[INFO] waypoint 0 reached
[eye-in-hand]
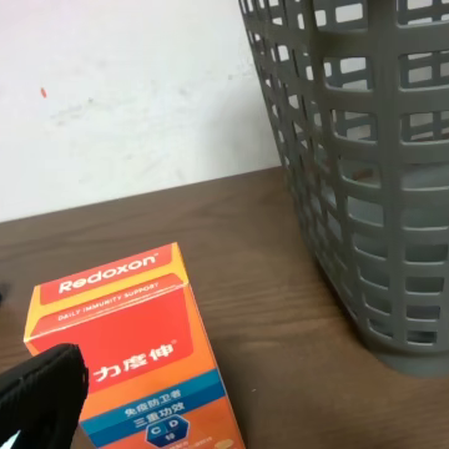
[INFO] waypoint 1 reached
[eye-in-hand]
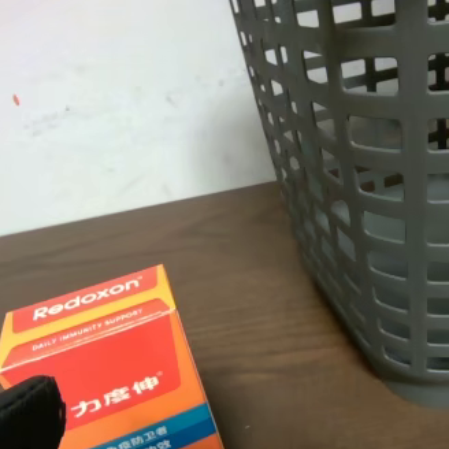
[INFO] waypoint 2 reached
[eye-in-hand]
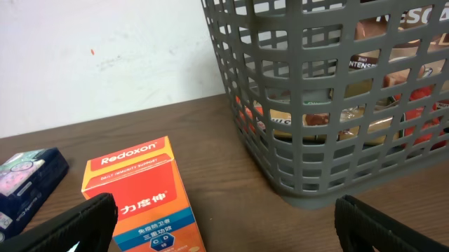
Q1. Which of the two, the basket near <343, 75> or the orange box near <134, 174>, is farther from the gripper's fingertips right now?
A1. basket

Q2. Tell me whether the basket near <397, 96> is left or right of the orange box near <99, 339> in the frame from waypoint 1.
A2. right

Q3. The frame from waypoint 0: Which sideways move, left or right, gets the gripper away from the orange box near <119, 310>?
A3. right

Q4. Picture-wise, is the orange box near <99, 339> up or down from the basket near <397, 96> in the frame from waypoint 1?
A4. down

